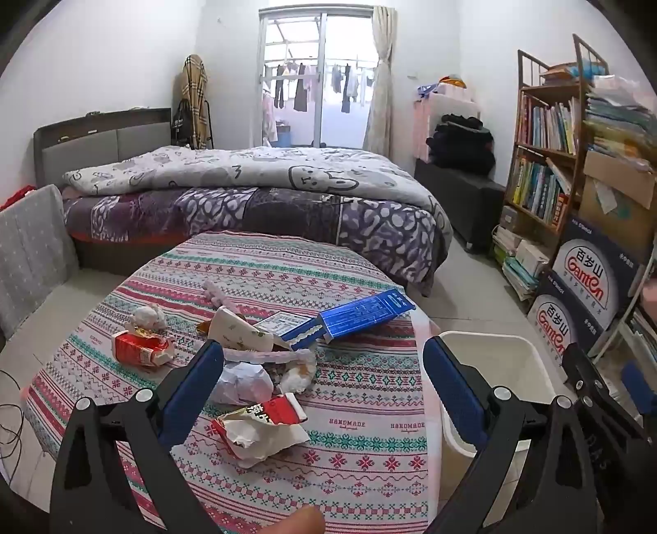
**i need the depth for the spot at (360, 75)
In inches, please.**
81.5in.

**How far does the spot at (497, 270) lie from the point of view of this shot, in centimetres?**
113.3cm.

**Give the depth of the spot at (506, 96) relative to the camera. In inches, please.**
43.8in.

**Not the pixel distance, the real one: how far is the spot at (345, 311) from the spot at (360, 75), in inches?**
108.8in.

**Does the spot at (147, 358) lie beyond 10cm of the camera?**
Yep.

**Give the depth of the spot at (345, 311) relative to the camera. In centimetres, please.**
36.0cm.

